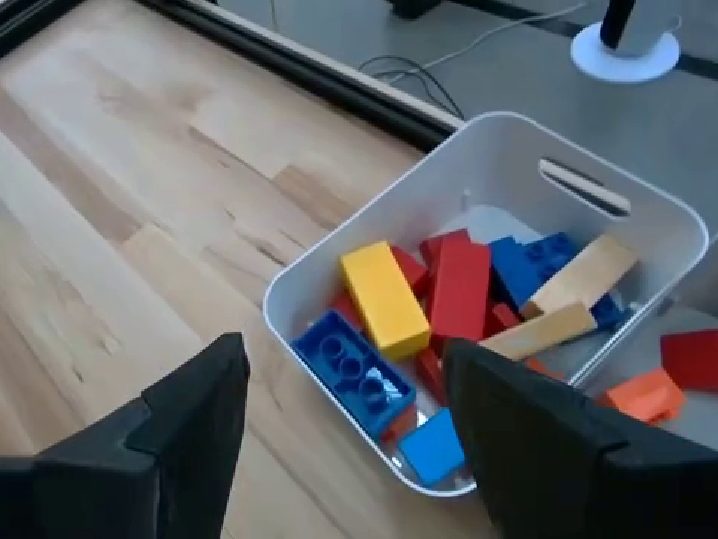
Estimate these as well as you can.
Which direction along the image's vertical axis must the gripper shift to point at the white tray @ (491, 150)?
Answer: Up.
Would a 0.3 m advance of the TCP along its approach vector fall short of the white tray @ (491, 150)? (Y/N)
Answer: N.
Which side of the fingers is the white tray @ (491, 150) on, and how far over?
Answer: 0.109 m right.
